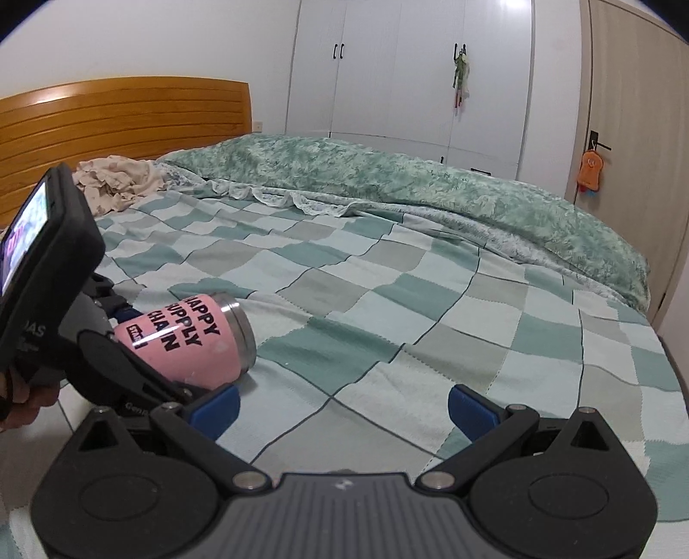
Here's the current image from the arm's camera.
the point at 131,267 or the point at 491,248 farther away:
The point at 491,248.
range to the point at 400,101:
171 cm.
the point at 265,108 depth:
199 cm.
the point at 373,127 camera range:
187 cm.
